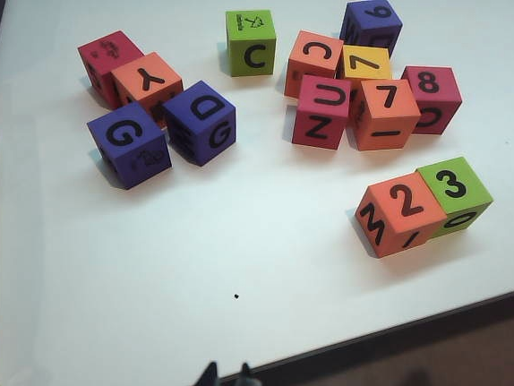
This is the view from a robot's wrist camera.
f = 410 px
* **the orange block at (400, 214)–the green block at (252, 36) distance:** 255 millimeters.
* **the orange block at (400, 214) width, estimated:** 67 millimeters.
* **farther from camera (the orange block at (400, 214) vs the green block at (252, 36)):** The green block.
